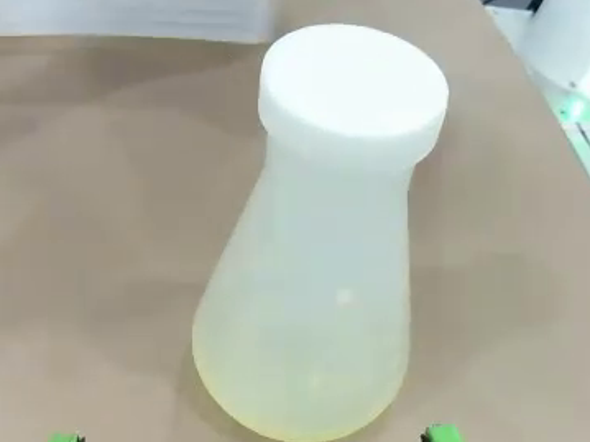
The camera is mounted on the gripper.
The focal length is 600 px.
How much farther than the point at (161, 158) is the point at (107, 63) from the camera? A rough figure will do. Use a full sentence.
The extra depth of the point at (107, 63) over the point at (161, 158) is 60 mm.
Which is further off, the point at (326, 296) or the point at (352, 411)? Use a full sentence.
Comparing the point at (326, 296) with the point at (352, 411), the object at greater depth is the point at (352, 411).
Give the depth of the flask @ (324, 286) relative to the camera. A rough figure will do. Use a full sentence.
The camera sees the flask @ (324, 286) at a depth of 188 mm.
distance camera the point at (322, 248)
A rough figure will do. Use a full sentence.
From where the picture was taken, the point at (322, 248) is about 177 mm away.
